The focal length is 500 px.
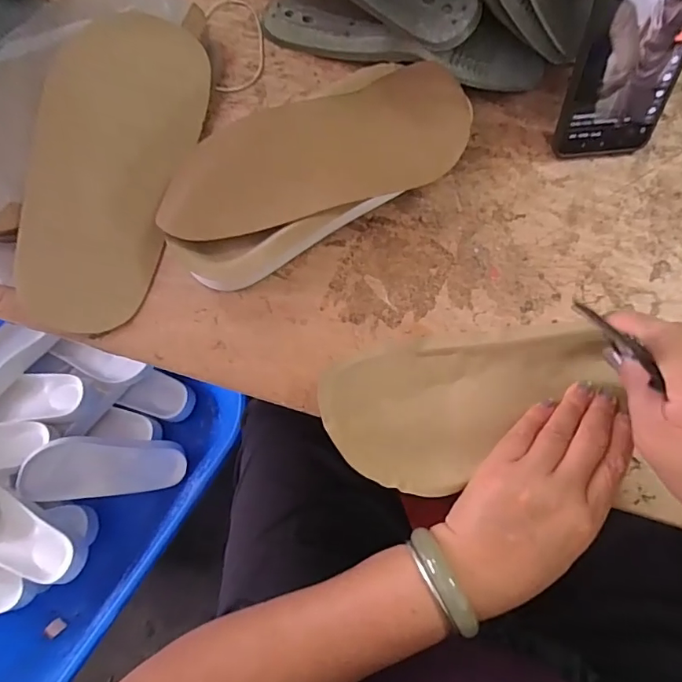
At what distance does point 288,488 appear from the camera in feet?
1.606

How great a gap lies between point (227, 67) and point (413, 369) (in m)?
0.313

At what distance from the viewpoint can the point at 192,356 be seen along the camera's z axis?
0.372 m

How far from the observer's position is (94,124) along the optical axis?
39.6 centimetres

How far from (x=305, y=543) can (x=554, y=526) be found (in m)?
0.264

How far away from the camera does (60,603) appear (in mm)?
805

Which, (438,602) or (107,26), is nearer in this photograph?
(438,602)

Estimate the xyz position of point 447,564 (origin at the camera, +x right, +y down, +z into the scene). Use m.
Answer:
(0.065, 0.137, 0.294)

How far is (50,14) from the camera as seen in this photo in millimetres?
412

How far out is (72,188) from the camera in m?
0.386

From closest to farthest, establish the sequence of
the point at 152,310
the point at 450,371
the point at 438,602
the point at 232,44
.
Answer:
the point at 438,602 → the point at 450,371 → the point at 152,310 → the point at 232,44

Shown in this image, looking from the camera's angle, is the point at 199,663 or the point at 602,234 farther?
the point at 602,234

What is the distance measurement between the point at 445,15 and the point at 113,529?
85.9cm

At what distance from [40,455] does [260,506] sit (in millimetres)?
459

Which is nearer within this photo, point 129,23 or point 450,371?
point 450,371

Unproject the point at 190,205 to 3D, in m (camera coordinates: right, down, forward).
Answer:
(-0.110, -0.098, 0.377)

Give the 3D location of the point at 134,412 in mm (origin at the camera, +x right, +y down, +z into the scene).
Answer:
(-353, 126, 860)

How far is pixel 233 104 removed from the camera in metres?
0.436

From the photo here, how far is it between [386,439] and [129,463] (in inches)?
24.91

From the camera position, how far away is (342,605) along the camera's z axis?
0.303m

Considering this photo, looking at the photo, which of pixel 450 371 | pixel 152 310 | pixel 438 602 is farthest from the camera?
pixel 152 310

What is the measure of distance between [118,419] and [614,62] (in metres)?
0.825

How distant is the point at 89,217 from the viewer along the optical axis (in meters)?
0.385
